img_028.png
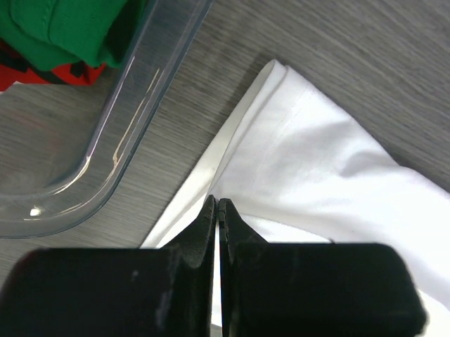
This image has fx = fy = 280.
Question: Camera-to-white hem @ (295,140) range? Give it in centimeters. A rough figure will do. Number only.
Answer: 18

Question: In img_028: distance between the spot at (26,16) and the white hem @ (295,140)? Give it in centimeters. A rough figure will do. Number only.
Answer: 15

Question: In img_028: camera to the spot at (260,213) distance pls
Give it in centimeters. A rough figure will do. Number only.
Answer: 20

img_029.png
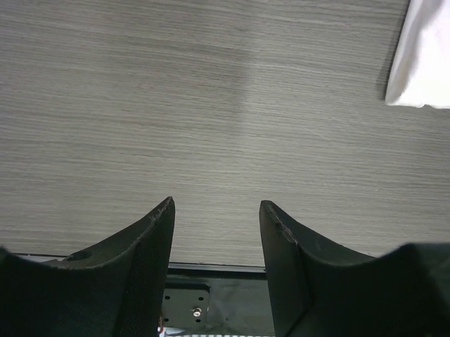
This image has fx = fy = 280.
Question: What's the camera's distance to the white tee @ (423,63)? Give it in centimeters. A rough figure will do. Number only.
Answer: 23

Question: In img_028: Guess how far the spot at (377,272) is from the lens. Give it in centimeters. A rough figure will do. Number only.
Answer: 3

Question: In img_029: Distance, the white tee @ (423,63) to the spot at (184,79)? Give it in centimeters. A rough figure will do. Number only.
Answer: 20

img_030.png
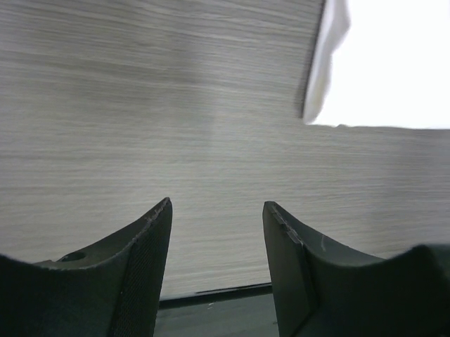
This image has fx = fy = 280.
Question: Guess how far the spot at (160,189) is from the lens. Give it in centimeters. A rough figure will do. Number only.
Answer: 24

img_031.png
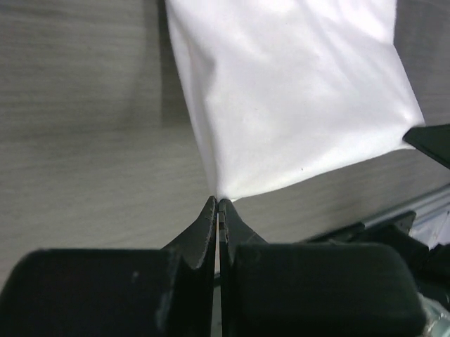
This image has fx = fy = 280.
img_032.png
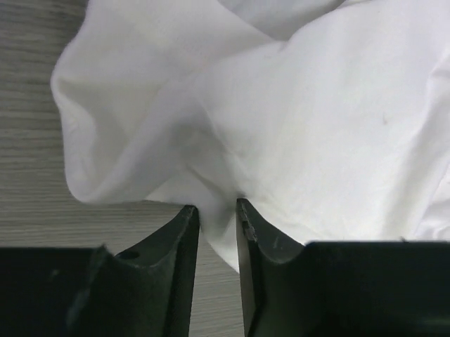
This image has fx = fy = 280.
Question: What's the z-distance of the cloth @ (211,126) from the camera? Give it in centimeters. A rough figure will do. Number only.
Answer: 13

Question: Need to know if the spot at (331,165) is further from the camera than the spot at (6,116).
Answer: Yep

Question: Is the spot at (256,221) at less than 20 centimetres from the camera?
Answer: Yep

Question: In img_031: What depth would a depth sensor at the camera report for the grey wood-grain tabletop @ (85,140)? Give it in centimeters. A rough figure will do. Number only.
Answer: 18

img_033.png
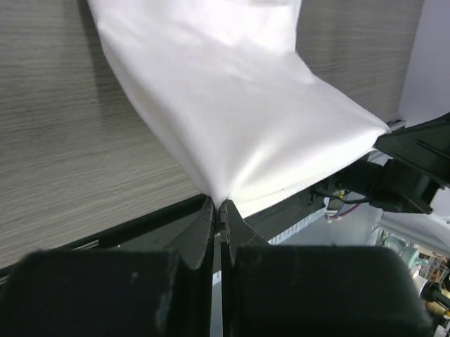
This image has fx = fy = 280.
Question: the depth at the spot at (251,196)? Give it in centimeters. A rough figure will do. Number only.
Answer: 17

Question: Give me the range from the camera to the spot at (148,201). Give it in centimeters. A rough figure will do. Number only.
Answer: 27

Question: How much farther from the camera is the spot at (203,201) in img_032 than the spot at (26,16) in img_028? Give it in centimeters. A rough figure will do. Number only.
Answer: 6

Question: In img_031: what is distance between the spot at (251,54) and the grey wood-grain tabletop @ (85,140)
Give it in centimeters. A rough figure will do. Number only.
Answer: 12

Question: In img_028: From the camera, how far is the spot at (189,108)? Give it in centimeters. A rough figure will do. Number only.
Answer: 17

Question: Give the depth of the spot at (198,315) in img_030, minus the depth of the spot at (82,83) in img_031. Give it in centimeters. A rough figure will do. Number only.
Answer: 16

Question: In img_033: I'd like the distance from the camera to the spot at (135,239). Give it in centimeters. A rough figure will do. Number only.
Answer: 27

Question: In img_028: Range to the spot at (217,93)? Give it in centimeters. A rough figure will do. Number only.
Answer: 17

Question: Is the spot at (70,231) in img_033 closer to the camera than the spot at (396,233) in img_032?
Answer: Nope

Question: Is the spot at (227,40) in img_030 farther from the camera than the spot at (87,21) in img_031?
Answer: Yep

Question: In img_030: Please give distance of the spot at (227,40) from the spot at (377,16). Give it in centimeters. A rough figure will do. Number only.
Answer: 12

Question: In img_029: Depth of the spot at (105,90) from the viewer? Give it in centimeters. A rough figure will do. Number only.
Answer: 23

